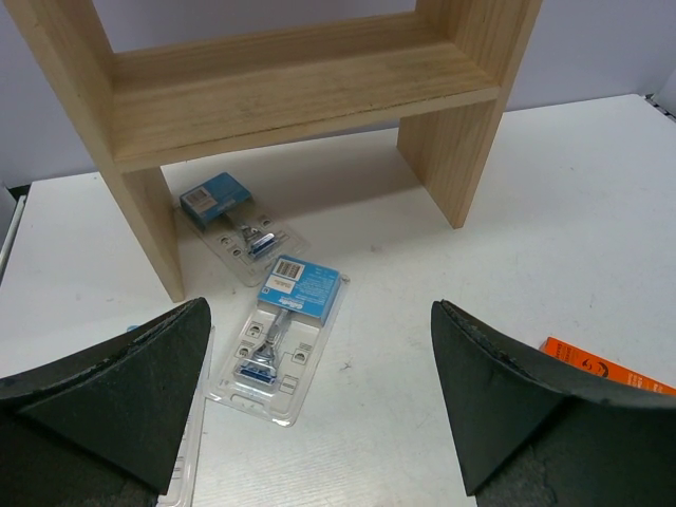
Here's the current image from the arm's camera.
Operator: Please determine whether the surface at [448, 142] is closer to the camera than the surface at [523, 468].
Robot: nope
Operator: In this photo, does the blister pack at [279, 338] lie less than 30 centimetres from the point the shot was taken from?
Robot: nope
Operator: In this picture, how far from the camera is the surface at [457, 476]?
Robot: 38.6 centimetres
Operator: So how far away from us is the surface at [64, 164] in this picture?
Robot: 63.8 centimetres
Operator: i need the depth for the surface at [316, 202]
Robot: 61.5 centimetres
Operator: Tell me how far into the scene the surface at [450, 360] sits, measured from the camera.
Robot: 12.5 centimetres
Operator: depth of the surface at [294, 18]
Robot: 54.0 centimetres
